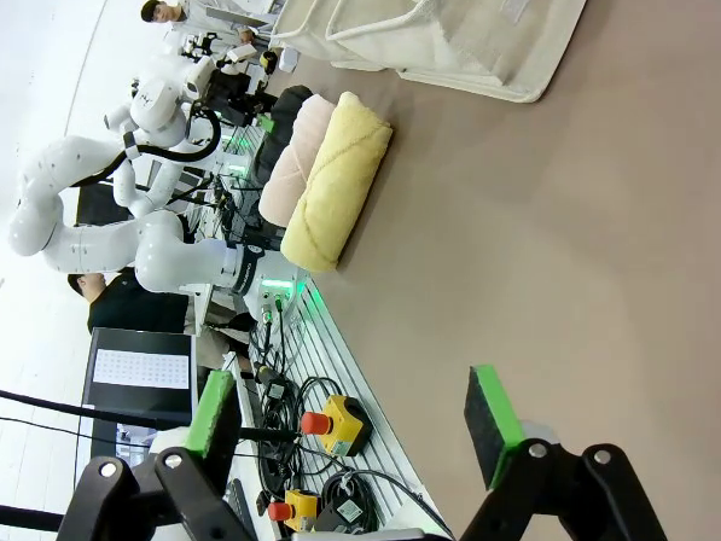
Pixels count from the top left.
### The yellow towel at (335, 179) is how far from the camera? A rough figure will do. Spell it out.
five hundred twenty-one millimetres

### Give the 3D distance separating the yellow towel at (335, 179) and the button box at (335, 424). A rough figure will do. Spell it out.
three hundred ninety-one millimetres

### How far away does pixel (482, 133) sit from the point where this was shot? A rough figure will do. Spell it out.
three hundred eighty-four millimetres

